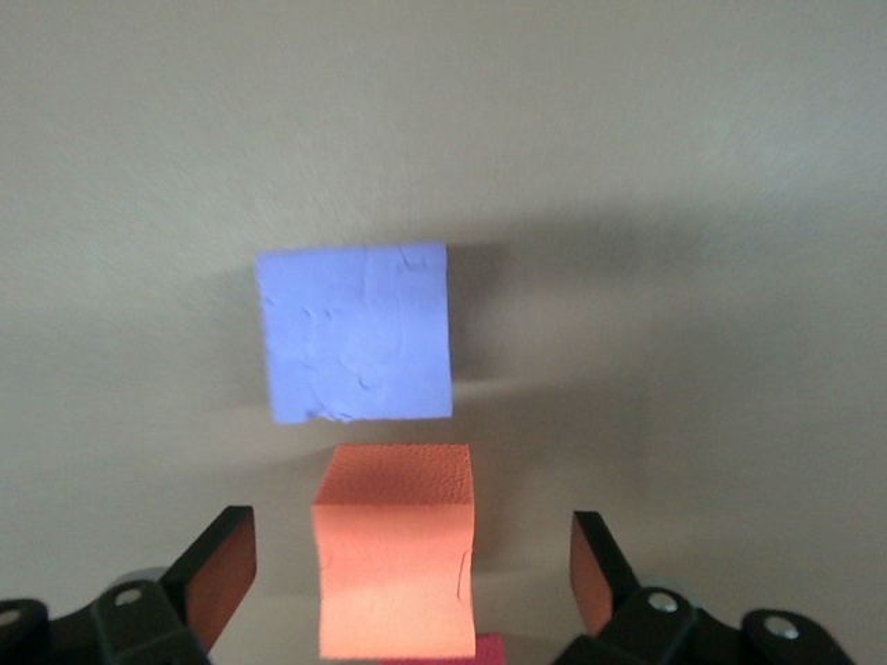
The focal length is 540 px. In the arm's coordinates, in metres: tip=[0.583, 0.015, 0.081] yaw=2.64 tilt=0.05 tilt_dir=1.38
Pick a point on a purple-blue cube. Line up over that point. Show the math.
Purple-blue cube: pixel (358, 334)
Going straight down, the gripper lands at: (418, 499)
Error right in the image ≈ -0.018 m
Error up in the image ≈ 0.061 m
Image right, in the arm's axes = (cos(yaw), sin(yaw)) = (cos(2.64), sin(2.64)) = (-0.877, 0.481)
Image up, in the arm's axes = (-sin(yaw), cos(yaw)) = (-0.481, -0.877)
Move = error right × image right + error up × image up = -0.018 × (-0.877, 0.481) + 0.061 × (-0.481, -0.877) = (-0.014, -0.062) m
Target = tip + move = (0.583, 0.015) + (-0.014, -0.062) = (0.569, -0.047) m
Length of the move = √((-0.014)² + (-0.062)²) = 0.064 m
Lined up before moving (within 0.02 m)? 0.064 ≥ 0.02, so no
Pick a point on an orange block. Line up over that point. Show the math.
Orange block: pixel (395, 568)
Going straight down, the gripper lands at: (418, 499)
Error right in the image ≈ -0.008 m
Error up in the image ≈ -0.024 m
Image right, in the arm's axes = (cos(yaw), sin(yaw)) = (cos(2.64), sin(2.64)) = (-0.877, 0.481)
Image up, in the arm's axes = (-sin(yaw), cos(yaw)) = (-0.481, -0.877)
Move = error right × image right + error up × image up = -0.008 × (-0.877, 0.481) + (-0.024) × (-0.481, -0.877) = (0.019, 0.017) m
Target = tip + move = (0.583, 0.015) + (0.019, 0.017) = (0.602, 0.032) m
Length of the move = √(0.019² + 0.017²) = 0.025 m
Lined up before moving (within 0.02 m)? 0.025 ≥ 0.02, so no
